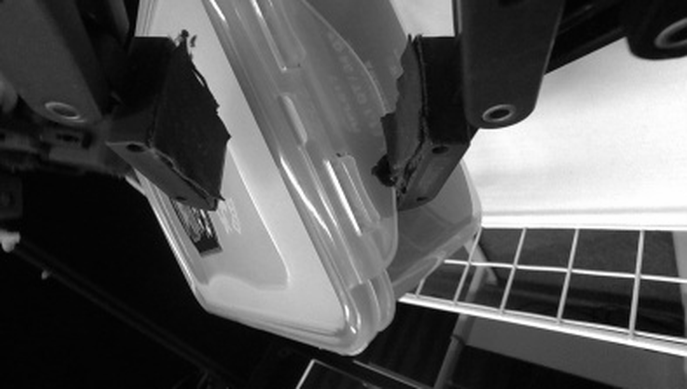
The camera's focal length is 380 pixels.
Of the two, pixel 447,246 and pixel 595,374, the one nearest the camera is pixel 447,246.
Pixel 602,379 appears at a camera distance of 132 centimetres.
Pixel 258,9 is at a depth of 11 centimetres.
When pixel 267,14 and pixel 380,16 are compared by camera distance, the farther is pixel 380,16.
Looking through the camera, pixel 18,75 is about 6 centimetres away.
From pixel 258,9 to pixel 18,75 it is 7 centimetres.
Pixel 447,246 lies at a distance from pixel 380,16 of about 10 centimetres.
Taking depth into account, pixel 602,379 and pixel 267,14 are 168 centimetres apart.
